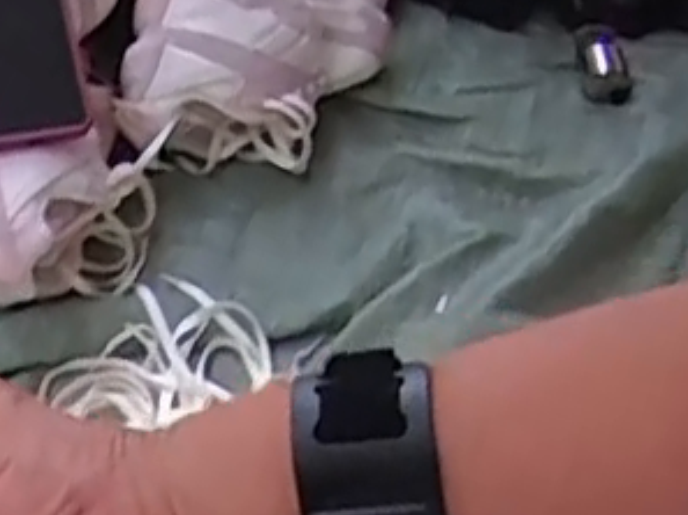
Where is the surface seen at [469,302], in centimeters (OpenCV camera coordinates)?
(8.9, 3.2, 94.7)

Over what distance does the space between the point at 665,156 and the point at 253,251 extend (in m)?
0.344

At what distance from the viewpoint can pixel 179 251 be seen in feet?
3.209

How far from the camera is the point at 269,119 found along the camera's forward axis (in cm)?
98.3

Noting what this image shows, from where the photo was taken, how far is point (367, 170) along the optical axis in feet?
3.586

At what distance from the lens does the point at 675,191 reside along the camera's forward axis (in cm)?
105.1

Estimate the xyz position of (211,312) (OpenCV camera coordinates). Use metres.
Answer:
(-0.094, 0.039, 0.922)

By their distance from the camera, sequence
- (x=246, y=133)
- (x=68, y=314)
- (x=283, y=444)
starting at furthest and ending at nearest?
(x=246, y=133) > (x=68, y=314) > (x=283, y=444)

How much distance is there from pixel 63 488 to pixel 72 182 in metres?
0.561

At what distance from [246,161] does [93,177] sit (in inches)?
6.33

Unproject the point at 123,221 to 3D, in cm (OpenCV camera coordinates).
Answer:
(-16.3, -2.6, 95.0)

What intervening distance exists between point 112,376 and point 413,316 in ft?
0.727

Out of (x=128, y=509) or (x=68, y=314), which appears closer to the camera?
(x=128, y=509)

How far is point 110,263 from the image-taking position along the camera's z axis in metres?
0.959

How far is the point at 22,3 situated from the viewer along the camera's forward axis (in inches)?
34.38

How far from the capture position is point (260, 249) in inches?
38.95

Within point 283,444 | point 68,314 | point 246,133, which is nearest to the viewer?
point 283,444

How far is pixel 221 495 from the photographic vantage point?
0.333m

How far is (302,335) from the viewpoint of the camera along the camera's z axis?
94.0 cm

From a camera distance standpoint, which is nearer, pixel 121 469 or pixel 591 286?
pixel 121 469

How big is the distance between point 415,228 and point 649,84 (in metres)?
0.270

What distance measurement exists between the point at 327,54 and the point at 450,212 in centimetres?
15.7

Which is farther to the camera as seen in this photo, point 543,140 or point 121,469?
point 543,140
